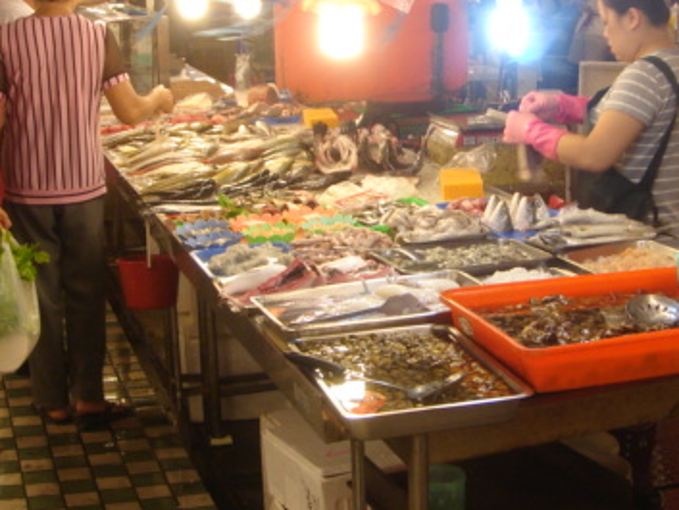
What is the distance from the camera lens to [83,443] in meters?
5.48

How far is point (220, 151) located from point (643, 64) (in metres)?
2.65

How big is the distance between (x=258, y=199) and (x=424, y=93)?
288cm

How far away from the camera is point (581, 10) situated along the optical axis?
12.5 metres

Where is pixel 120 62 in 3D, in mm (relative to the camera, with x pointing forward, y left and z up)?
(5437, 971, 857)

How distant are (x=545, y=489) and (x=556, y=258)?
93 centimetres

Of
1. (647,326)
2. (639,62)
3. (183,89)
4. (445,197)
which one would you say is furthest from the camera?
(183,89)

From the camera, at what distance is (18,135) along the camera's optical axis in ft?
17.0

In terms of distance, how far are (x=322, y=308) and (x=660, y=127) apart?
1565 mm

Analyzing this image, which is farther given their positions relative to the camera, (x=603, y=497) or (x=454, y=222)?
(x=454, y=222)

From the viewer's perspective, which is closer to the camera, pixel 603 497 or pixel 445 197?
pixel 603 497

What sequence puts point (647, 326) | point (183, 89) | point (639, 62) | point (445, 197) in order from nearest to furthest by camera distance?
point (647, 326), point (639, 62), point (445, 197), point (183, 89)

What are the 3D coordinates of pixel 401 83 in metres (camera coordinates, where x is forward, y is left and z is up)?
(8.07, -0.41, 1.15)

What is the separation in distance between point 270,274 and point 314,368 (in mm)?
947

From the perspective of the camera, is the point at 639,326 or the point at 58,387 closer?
the point at 639,326

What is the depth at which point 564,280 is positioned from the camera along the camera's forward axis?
3.48m

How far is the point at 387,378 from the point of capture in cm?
299

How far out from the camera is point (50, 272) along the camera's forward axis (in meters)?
5.42

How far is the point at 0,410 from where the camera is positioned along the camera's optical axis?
19.3 ft

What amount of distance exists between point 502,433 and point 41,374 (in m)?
3.25

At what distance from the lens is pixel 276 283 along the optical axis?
393 centimetres

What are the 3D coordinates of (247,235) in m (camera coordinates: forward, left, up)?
(4.73, 0.36, 0.08)

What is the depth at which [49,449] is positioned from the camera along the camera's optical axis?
17.8 feet
